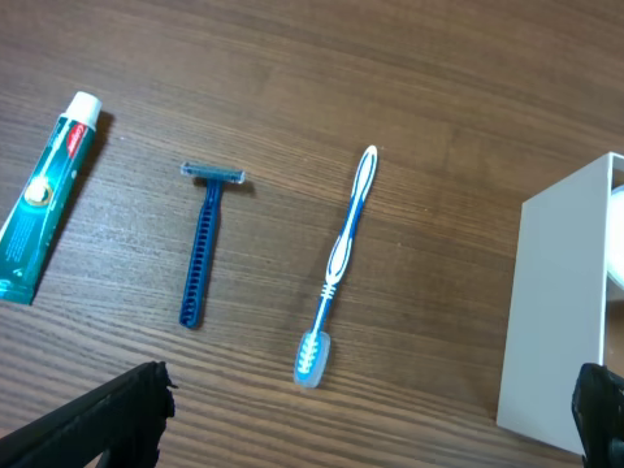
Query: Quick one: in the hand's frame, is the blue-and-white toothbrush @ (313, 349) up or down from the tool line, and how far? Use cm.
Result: Down 12 cm
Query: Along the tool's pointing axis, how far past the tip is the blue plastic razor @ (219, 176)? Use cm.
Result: 22 cm
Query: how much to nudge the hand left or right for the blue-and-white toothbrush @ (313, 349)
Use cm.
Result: Left 4 cm
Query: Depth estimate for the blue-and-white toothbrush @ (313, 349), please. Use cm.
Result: 28 cm
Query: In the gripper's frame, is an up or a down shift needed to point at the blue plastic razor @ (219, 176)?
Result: Down
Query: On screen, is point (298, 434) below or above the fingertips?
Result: Below
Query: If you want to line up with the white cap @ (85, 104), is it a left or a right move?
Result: Left
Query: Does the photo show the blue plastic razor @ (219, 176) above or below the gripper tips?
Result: Above
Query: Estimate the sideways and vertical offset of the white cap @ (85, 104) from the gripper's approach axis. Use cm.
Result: Left 20 cm, up 3 cm
